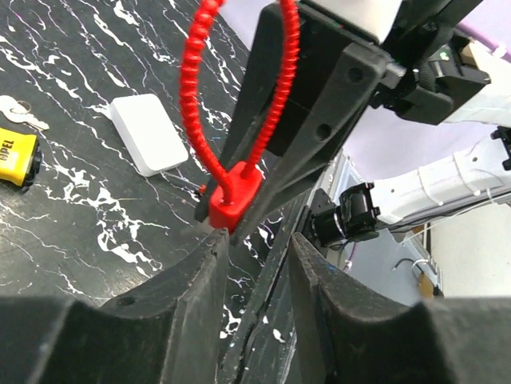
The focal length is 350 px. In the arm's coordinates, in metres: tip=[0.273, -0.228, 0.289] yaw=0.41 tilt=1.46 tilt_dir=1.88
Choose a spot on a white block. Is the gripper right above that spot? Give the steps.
White block: pixel (156, 148)
Spot straight below the gripper: (53, 323)
Offset right in the picture: about 0.054 m
Offset up in the picture: about 0.221 m
Picture right, in the arm's axes = (cos(yaw), sin(yaw)) = (cos(0.41), sin(0.41)) = (0.917, 0.399)
Picture up, in the arm's axes = (-sin(yaw), cos(yaw)) = (-0.399, 0.917)
Move = offset right * picture right + offset up * picture up = 0.054 * (0.917, 0.399) + 0.221 * (-0.399, 0.917) = (-0.039, 0.224) m
Target = tip + move = (0.273, -0.228) + (-0.039, 0.224) = (0.234, -0.004) m
Distance to move = sqrt((-0.039)^2 + 0.224^2) = 0.227 m
Lined up (within 0.02 m)? 0.227 >= 0.02, so no
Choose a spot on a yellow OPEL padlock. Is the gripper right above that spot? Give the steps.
Yellow OPEL padlock: pixel (10, 162)
Spot straight below the gripper: (53, 323)
Offset right in the picture: about -0.083 m
Offset up in the picture: about 0.128 m
Picture right, in the arm's axes = (cos(yaw), sin(yaw)) = (cos(0.41), sin(0.41)) = (0.917, 0.399)
Picture up, in the arm's axes = (-sin(yaw), cos(yaw)) = (-0.399, 0.917)
Move = offset right * picture right + offset up * picture up = -0.083 * (0.917, 0.399) + 0.128 * (-0.399, 0.917) = (-0.127, 0.084) m
Target = tip + move = (0.273, -0.228) + (-0.127, 0.084) = (0.146, -0.144) m
Distance to move = sqrt((-0.127)^2 + 0.084^2) = 0.152 m
Lined up (within 0.02 m)? 0.152 >= 0.02, so no
